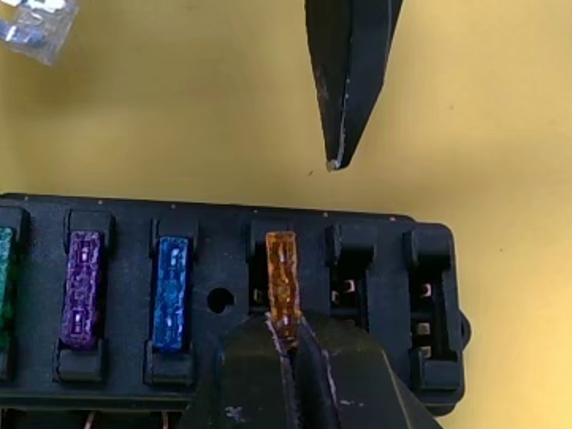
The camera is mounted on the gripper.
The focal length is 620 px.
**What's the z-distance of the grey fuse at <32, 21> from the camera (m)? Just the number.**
0.143

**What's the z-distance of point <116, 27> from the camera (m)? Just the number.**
0.155

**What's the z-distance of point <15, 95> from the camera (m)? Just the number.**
0.143

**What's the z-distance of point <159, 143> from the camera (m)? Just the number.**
0.148

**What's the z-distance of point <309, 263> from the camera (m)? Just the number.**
0.119

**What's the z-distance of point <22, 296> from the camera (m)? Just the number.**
0.107

